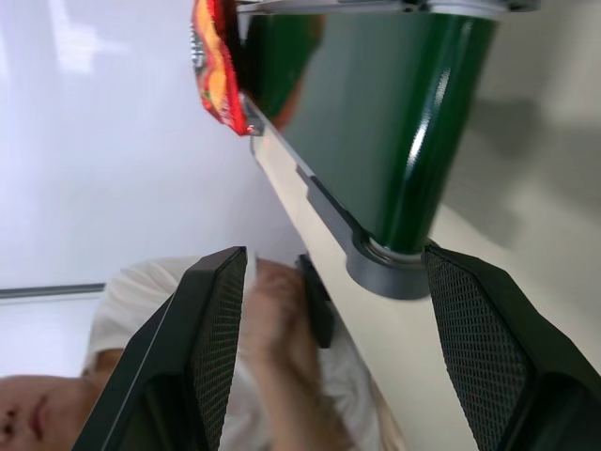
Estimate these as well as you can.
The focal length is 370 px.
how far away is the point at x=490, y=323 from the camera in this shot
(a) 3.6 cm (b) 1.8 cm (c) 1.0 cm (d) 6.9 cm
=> (d)
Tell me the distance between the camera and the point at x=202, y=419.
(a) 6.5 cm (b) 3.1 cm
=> (a)
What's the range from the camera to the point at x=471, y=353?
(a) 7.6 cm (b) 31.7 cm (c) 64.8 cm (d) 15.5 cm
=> (a)
